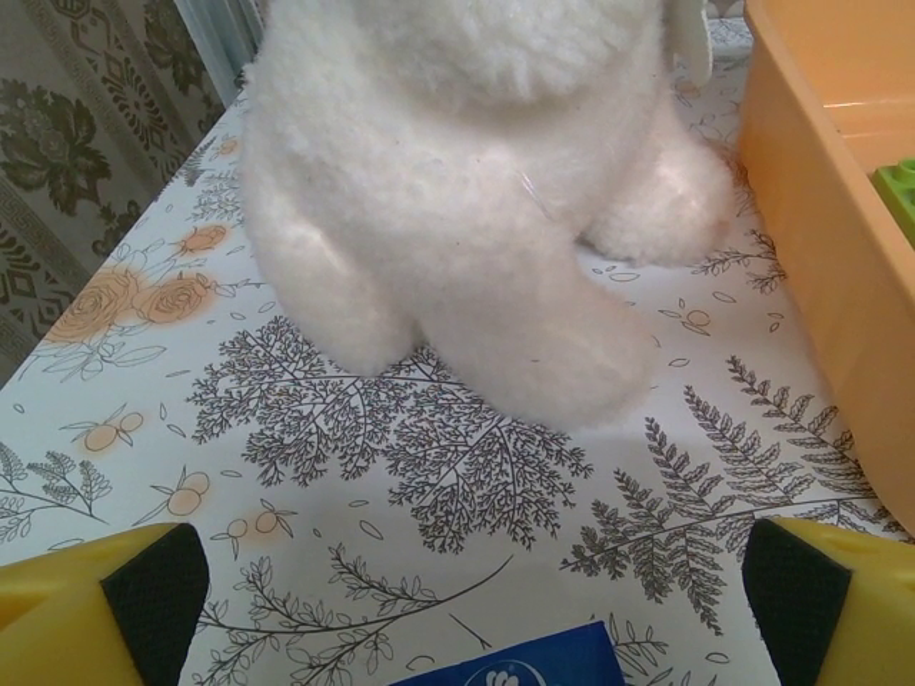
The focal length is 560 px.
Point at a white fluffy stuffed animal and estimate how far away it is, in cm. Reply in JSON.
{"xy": [473, 186], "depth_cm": 12.1}
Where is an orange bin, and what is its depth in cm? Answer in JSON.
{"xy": [822, 243], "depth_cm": 15.3}
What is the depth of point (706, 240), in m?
0.202
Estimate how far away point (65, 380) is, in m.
0.217
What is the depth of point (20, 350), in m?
0.290
